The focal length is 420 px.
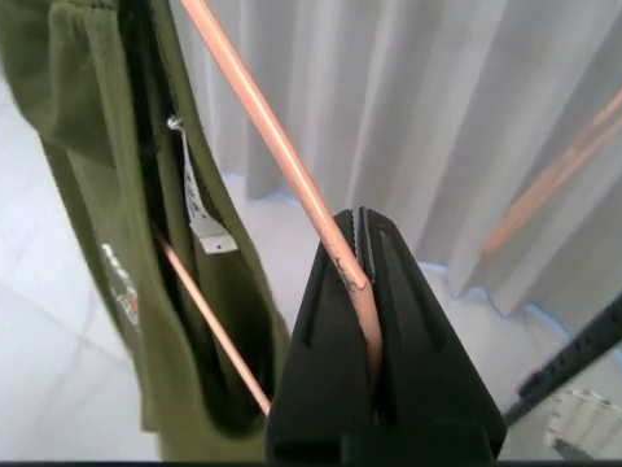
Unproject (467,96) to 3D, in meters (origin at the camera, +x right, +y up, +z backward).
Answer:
(0.396, 0.349, -1.052)

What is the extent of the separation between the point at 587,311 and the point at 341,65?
3.409 ft

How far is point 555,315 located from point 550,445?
2.671 feet

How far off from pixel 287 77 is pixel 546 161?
2.548 feet

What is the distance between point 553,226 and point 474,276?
29.6cm

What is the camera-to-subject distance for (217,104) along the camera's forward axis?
148.6cm

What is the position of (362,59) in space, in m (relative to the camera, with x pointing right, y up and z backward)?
(0.139, 0.478, -1.139)

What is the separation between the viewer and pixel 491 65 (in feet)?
3.213

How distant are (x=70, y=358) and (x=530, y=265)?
1313mm

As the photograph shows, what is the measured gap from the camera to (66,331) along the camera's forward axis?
3.893 feet

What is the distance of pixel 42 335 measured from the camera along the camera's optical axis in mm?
1172

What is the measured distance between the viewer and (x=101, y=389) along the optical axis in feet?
3.568

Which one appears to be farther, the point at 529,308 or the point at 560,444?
the point at 529,308

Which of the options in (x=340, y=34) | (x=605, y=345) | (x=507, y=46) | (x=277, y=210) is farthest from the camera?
(x=277, y=210)

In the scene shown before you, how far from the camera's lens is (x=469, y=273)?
1.302m

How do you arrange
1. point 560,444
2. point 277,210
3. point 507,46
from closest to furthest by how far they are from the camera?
point 560,444, point 507,46, point 277,210

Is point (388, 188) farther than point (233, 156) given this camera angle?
No

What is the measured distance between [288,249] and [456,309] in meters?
0.603

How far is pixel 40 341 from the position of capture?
1.156 meters

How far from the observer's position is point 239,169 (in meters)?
1.659

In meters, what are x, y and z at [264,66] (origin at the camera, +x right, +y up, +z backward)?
(-0.141, 0.507, -1.270)

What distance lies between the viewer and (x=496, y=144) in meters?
1.096
